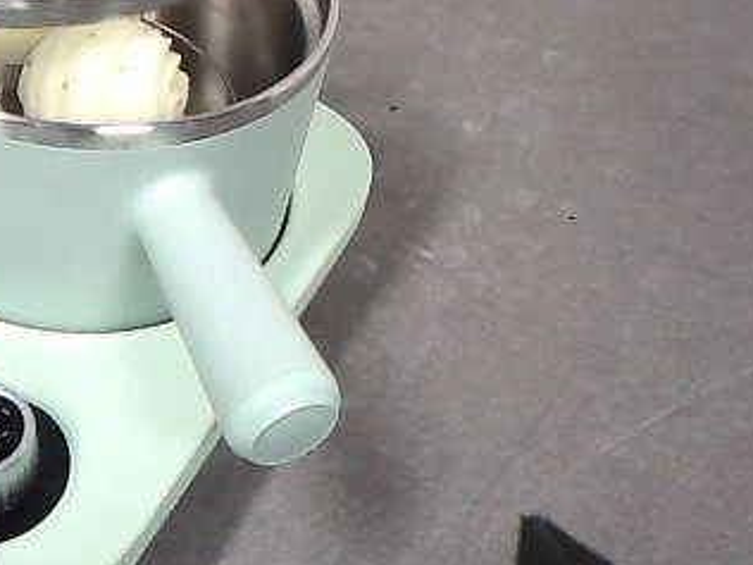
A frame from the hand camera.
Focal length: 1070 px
Sweeping across the picture rightward, which of the handle at x=229, y=330 or the ridged bun at x=103, y=77 gets touched last?
the handle
Suppose this photo were printed on window glass so it reads correctly from indoors. Seen from indoors, is the handle at x=229, y=330 to the left or right of the ridged bun at x=103, y=77?
right
